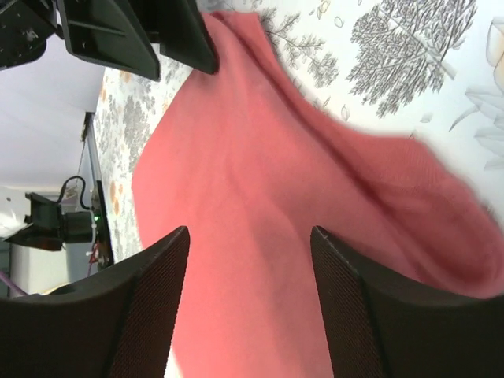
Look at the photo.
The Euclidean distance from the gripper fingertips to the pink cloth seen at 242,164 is 3 inches.
